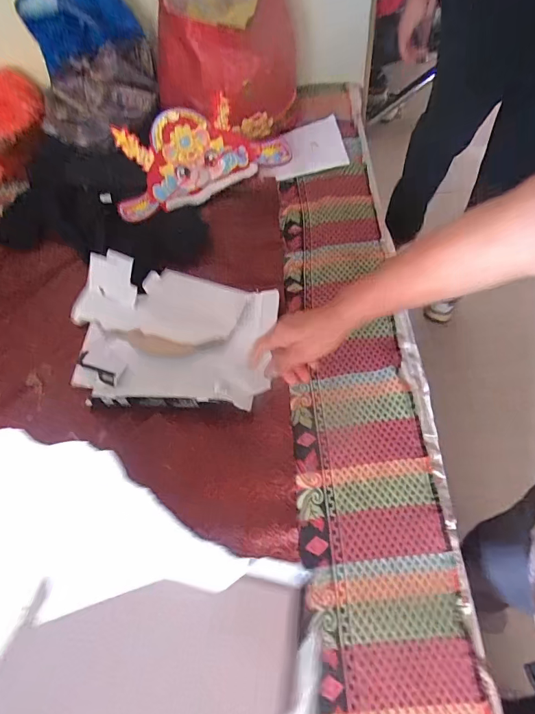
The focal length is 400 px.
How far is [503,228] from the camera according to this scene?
1.099ft

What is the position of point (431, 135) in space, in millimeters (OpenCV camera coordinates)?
(488, -659, 1207)

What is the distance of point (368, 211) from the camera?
0.93m

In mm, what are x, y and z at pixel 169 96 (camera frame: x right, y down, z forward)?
(-257, -679, 1057)

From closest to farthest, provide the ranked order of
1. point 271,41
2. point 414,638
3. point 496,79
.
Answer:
point 414,638 < point 271,41 < point 496,79

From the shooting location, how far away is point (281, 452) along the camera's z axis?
67.9 cm

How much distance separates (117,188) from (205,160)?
27.5cm

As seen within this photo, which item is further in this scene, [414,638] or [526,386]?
[526,386]

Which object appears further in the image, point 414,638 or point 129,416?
point 129,416

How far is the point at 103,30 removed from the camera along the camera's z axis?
91.9 centimetres

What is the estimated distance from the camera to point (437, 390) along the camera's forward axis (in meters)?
1.26

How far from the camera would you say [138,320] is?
33.05 inches

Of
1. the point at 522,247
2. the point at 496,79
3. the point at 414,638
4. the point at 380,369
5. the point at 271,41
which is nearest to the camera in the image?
the point at 522,247

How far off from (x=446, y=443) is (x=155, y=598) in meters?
1.18

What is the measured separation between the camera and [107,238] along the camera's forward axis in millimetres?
1106

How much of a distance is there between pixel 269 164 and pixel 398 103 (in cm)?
111.1

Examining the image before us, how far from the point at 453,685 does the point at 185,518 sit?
0.42 meters

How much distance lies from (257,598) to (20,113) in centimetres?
135.1

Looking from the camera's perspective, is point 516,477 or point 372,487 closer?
point 372,487

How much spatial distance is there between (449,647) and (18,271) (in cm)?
105.5

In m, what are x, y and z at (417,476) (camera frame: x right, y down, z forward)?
(0.236, 0.188, 0.637)

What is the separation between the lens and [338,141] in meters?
1.01

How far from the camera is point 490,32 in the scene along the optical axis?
987 mm
